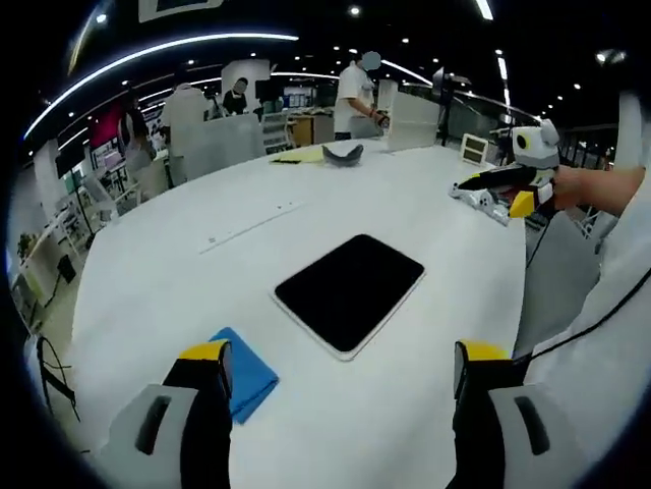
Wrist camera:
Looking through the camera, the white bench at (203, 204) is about 23.1 in away.
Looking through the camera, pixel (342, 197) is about 23.8 in away.
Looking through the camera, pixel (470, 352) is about 3.3 in away.
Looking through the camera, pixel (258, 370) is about 8.4 in away.
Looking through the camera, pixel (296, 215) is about 20.3 in away.
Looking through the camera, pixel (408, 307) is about 12.2 in away.
